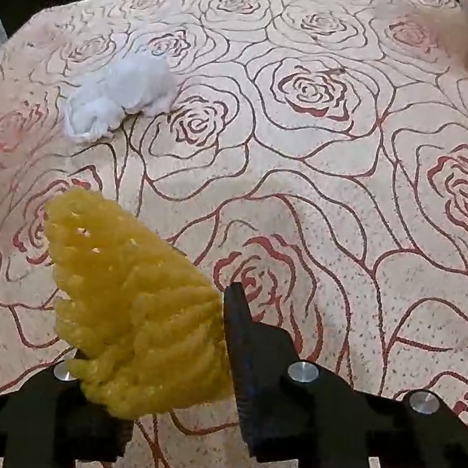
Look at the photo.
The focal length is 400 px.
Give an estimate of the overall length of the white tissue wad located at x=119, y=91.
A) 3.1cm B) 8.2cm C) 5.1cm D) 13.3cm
B

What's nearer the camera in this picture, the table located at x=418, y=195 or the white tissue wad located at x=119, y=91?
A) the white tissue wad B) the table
B

